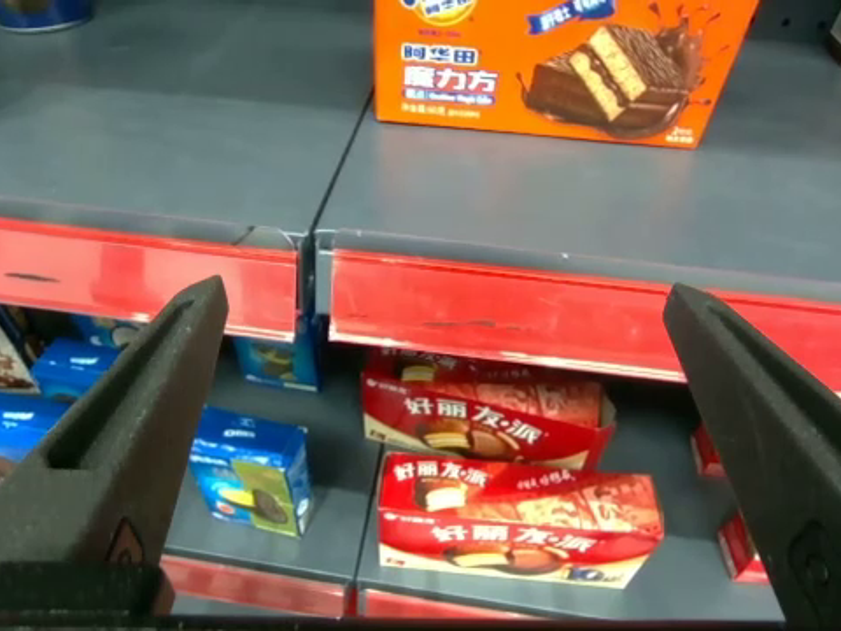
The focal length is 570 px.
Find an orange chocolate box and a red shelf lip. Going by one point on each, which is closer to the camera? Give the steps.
Orange chocolate box: at (503, 519), depth ≈ 42.8 cm
Red shelf lip: at (51, 265), depth ≈ 23.3 cm
Compare the depths: 23.3 < 42.8
Answer: red shelf lip
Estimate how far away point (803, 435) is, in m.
0.080
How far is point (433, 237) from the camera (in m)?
0.213
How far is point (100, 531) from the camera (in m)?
0.069
